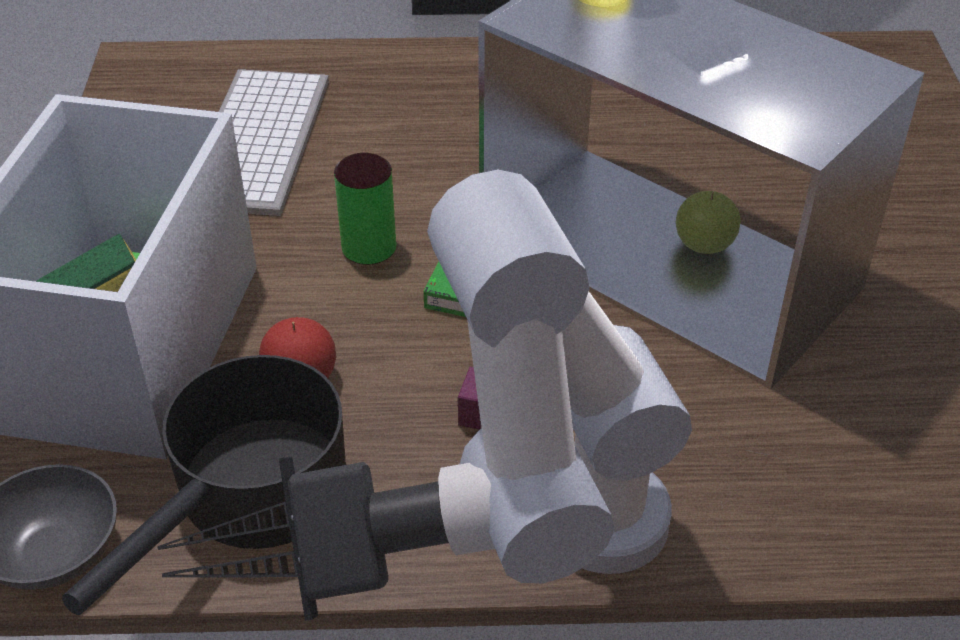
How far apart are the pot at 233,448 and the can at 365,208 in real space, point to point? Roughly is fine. 1 foot
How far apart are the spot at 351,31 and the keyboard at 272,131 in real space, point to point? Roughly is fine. 7 feet
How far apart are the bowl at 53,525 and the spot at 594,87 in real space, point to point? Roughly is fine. 3 feet
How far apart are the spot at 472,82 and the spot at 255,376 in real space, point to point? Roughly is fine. 2 feet
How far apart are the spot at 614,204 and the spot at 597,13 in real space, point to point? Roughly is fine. 1 foot
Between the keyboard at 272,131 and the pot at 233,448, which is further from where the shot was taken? the keyboard
